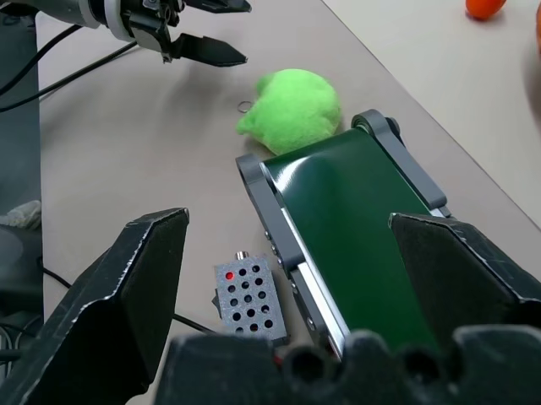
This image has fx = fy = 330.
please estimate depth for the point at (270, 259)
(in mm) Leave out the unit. 266
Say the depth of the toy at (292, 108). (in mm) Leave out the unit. 292
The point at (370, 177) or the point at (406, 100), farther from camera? point at (406, 100)
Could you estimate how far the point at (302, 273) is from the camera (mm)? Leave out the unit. 194
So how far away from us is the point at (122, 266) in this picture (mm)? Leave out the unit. 64
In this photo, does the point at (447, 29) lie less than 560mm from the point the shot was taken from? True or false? True.
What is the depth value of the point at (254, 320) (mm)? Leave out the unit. 214
